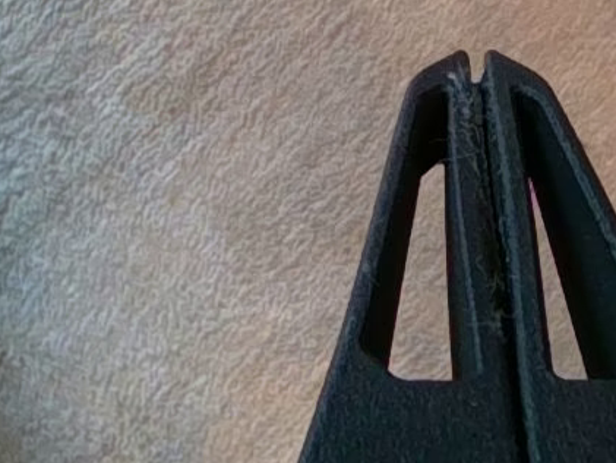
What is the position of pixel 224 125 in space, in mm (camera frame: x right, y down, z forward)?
(-56, -73, 666)

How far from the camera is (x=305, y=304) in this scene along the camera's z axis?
668 mm

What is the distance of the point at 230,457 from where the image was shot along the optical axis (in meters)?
0.674

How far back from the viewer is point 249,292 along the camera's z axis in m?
0.669

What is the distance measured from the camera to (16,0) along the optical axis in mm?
672

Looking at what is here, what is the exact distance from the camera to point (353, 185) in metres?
0.661

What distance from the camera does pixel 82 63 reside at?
670 millimetres

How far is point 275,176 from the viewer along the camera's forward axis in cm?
66.5

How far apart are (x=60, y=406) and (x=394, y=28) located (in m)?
0.342

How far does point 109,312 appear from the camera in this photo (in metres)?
0.675

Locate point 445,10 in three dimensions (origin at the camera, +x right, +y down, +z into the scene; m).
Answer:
(0.096, -0.153, 0.654)

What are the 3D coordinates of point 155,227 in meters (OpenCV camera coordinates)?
(-0.102, -0.003, 0.671)

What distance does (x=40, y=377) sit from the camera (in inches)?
26.73
